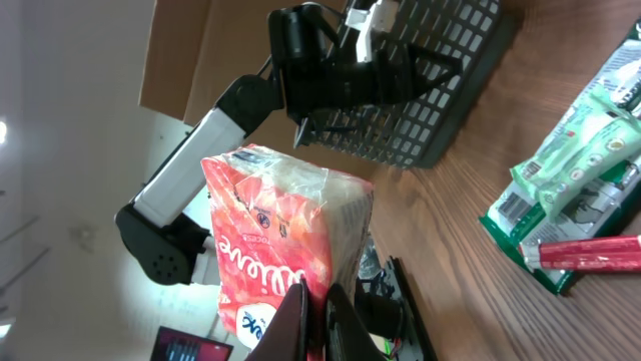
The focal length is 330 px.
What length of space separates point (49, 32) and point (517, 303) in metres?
3.277

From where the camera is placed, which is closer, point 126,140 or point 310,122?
point 310,122

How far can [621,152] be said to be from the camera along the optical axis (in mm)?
286

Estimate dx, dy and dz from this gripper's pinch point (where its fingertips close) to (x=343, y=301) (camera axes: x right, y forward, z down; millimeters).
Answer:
(6, -16, -5)

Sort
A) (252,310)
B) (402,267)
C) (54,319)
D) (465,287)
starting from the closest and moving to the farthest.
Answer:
(252,310), (465,287), (402,267), (54,319)

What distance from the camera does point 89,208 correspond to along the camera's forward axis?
286.9 centimetres

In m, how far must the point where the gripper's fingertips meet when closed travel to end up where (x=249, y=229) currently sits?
0.032

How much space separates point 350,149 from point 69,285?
3.609m

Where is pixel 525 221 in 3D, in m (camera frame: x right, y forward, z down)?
(0.243, 0.377, 0.048)

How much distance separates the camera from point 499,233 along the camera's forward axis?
409mm

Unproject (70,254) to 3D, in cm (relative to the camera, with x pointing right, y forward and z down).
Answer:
(-229.1, 298.4, 68.9)

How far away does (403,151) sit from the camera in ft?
2.119

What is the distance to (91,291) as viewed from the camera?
10.219ft

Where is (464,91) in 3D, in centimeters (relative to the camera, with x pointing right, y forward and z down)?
(27.5, 60.4, -16.5)

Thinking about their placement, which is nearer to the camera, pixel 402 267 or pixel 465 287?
pixel 465 287

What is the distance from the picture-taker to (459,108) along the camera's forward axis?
61.8 cm

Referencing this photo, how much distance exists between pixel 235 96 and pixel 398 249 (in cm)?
46.3

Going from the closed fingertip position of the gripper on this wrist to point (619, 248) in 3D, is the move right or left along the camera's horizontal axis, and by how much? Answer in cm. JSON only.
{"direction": "right", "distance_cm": 25.4}

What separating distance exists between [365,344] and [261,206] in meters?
0.055

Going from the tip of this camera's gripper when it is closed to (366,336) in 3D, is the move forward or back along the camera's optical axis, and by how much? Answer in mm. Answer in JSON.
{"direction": "back", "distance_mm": 32}

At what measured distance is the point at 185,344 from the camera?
1.448m

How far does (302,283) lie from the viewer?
0.092 metres

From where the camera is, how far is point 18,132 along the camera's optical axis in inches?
102.68

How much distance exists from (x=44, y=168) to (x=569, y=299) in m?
3.521

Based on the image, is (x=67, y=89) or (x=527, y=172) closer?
(x=527, y=172)

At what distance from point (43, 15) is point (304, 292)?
10.815ft

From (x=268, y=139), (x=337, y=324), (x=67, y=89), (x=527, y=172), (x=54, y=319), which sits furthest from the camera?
(x=54, y=319)
